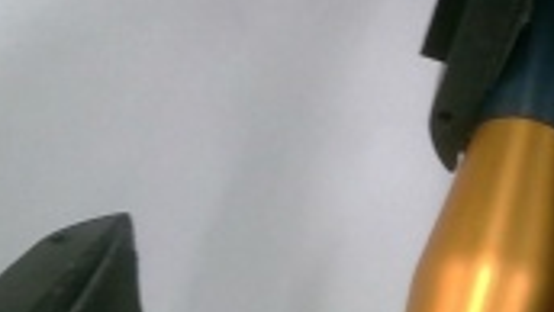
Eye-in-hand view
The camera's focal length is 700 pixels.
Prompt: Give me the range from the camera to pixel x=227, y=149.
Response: 21.7 cm

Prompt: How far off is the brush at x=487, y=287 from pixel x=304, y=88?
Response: 14.2 cm

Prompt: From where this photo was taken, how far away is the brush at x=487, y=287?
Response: 9.7 cm

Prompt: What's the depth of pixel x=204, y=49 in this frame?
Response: 23.9 cm

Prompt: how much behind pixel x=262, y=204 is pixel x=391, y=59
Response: 3.3 cm

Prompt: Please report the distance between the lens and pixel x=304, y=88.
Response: 23.2 cm

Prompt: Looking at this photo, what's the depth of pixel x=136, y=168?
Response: 21.3 cm

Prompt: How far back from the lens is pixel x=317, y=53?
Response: 24.1 cm

